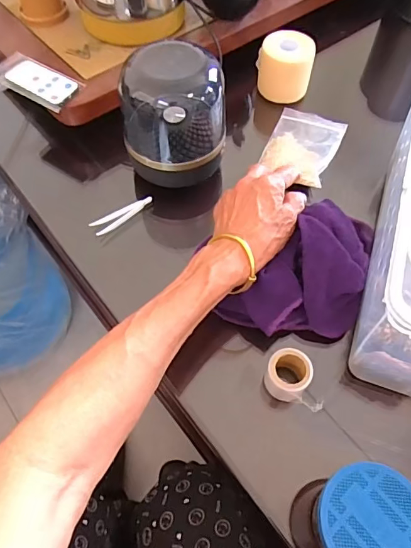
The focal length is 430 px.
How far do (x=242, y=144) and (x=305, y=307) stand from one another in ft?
1.684

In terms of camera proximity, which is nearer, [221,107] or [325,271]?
[325,271]

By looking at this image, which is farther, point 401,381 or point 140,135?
point 140,135

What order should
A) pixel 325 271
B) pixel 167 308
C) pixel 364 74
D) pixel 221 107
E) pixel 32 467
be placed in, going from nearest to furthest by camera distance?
pixel 32 467 < pixel 167 308 < pixel 325 271 < pixel 221 107 < pixel 364 74

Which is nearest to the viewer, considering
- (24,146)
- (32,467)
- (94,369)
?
(32,467)

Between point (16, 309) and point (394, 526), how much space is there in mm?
656

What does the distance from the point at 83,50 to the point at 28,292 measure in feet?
1.341

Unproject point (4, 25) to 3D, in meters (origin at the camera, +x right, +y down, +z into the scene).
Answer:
(-0.266, -0.330, 0.575)

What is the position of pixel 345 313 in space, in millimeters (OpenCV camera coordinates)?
(124, 36, 386)

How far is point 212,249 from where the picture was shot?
1.224ft

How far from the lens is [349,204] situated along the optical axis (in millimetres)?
470

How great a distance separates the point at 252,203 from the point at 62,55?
1.092 feet

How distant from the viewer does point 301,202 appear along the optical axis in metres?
0.420

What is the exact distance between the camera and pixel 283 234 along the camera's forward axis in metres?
0.386

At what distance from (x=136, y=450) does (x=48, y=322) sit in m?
0.295

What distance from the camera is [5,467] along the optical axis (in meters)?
0.239

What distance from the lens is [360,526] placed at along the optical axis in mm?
273

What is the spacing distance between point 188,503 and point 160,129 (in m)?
0.347

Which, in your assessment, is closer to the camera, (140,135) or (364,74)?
(140,135)

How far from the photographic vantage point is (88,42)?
21.49 inches

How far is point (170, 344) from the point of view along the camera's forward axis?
316 millimetres

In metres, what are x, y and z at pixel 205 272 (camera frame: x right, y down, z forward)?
(0.000, -0.001, 0.348)

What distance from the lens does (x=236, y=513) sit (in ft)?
1.187
